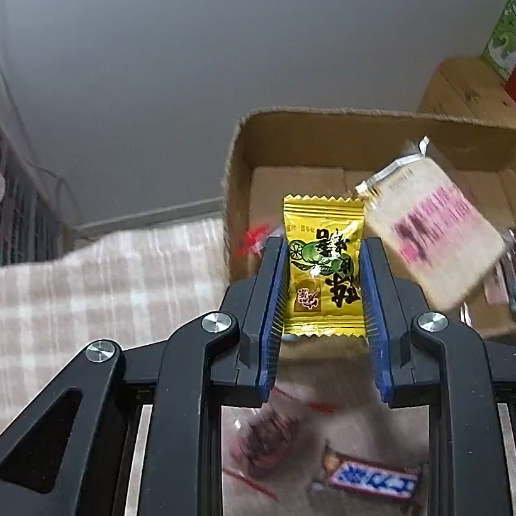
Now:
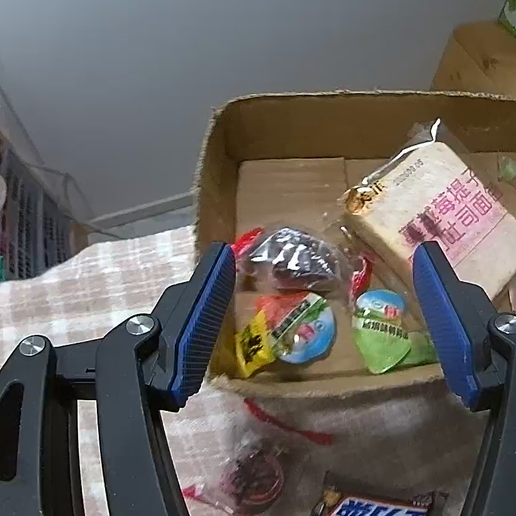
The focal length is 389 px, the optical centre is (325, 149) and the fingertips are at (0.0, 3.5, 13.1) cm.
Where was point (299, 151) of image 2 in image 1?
[305, 160]
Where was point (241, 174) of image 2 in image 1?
[254, 178]
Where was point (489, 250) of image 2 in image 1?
[467, 249]
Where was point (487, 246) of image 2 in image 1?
[466, 245]
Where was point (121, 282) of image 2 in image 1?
[141, 267]
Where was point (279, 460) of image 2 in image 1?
[287, 426]
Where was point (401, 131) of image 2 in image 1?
[394, 146]
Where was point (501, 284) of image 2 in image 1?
[477, 277]
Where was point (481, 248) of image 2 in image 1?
[460, 246]
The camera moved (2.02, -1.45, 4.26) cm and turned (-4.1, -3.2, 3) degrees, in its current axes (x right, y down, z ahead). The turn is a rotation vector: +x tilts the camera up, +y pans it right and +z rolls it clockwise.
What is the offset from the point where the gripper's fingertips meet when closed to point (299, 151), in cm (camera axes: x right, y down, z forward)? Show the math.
In image 1: (305, 160)
Lens distortion: small
With the camera's turn undone = (305, 160) rotated by (4.1, 3.2, -3) degrees = (327, 133)
Shift in x = 327 - 299 = 28 px
Pixels from centre = 327 - 325 = 2 px
Depth = (focal length × move right - pixels from centre × move ahead) / shift = (389 × 2.02 - 2 × 4.26) / 28 = (785.78 - 8.52) / 28 = 777.26 / 28 = 27.8 cm
Right of the camera = (x - centre x) × depth / focal length = (299 - 325) × 27.8 / 389 = -1.9 cm
Down from the camera = (y - centre y) × depth / focal length = (151 - 149) × 27.8 / 389 = 0.1 cm
Offset = (right, down, depth) - fingertips = (-1.9, 0.1, 27.8) - (0.0, 3.5, 13.1) = (-1.9, -3.4, 14.7) cm
Between the fingers? no
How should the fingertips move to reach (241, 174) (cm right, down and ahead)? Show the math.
In image 1: (254, 178)
Lens distortion: small
With the camera's turn undone = (254, 178) rotated by (4.1, 3.2, -3) degrees = (277, 153)
Shift in x = 277 - 241 = 36 px
Pixels from centre = 277 - 325 = -48 px
Depth = (focal length × move right - pixels from centre × move ahead) / shift = (389 × 2.02 - (-48) × 4.26) / 36 = (785.78 - (-204.48)) / 36 = 990.26 / 36 = 27.5 cm
Right of the camera = (x - centre x) × depth / focal length = (241 - 325) × 27.5 / 389 = -5.9 cm
Down from the camera = (y - centre y) × depth / focal length = (174 - 149) × 27.5 / 389 = 1.8 cm
Offset = (right, down, depth) - fingertips = (-5.9, 1.8, 27.5) - (0.0, 3.5, 13.1) = (-5.9, -1.7, 14.4) cm
Between the fingers? no
